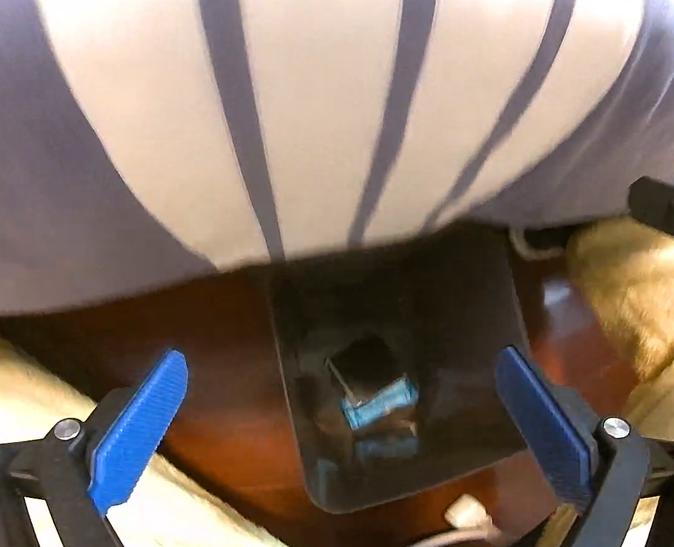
- Quick check: how far is point <544, 189> from point <499, 489>? Give it in m.
- Roughly 0.438 metres.
- Check whether point <544, 189> lies at a greater depth than point <364, 52>.
- Yes
- What is the range offset of point <282, 241> behind point <33, 109>? Give it in m.
- Looks like 0.151 metres.
- Work out which of point <244, 238> and point <499, 489> is closer to the camera.
- Point <244, 238> is closest.
